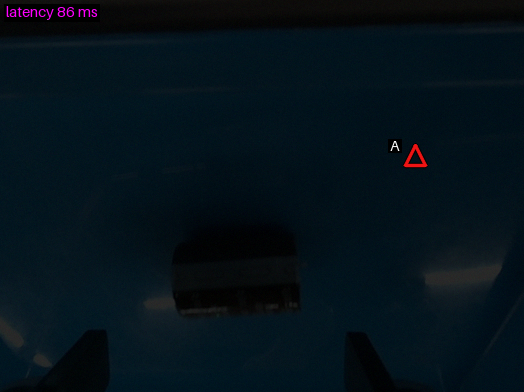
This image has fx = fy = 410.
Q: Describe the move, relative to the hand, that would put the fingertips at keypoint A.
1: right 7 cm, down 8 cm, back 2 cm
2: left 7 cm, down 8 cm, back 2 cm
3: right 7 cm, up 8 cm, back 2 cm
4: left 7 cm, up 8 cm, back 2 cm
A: 3
